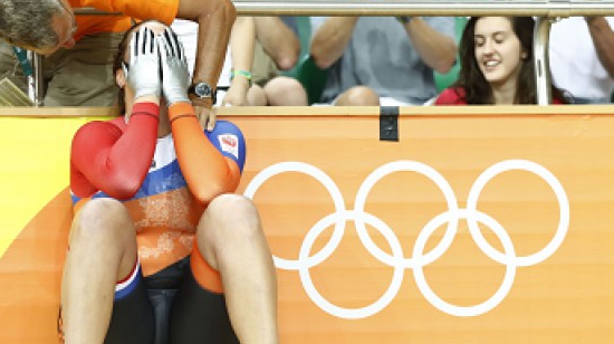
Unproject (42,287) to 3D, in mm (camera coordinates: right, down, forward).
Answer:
(-904, 395, 7239)

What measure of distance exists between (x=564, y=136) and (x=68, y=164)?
1.78 m

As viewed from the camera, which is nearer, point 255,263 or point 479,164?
point 255,263

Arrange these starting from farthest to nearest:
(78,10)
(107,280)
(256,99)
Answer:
(256,99)
(78,10)
(107,280)

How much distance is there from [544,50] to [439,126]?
55 cm

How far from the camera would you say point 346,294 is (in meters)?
7.44

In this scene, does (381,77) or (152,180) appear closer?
(152,180)

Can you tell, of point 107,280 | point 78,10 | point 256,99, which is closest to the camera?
point 107,280

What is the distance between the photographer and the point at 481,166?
7.57 metres

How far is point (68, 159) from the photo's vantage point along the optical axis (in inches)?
290

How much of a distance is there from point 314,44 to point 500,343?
9.57 ft

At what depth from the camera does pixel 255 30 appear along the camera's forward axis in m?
9.61

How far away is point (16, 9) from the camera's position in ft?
20.7

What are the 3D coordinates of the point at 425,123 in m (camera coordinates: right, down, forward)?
(0.42, -0.17, 7.57)

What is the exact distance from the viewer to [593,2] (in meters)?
7.64

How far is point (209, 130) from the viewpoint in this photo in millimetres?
6851

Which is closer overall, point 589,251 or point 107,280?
point 107,280

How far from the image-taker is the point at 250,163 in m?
7.47

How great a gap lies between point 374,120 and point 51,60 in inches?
50.2

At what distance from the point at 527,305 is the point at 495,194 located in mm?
410

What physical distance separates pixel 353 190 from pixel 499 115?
1.99 feet

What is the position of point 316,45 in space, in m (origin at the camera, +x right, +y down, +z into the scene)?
(0.04, -0.60, 10.04)

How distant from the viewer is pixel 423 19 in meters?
10.2
